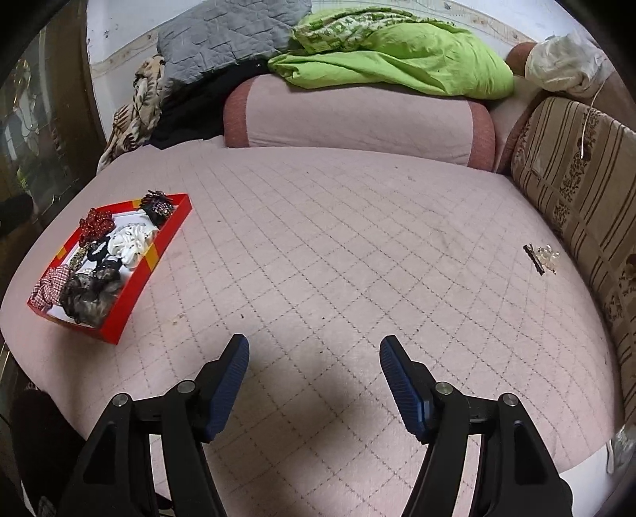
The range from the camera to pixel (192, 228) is 34 centimeters.
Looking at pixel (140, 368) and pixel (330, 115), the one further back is pixel (330, 115).
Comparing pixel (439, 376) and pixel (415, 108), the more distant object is pixel (415, 108).
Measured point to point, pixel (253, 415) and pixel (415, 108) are 70 centimeters apart.
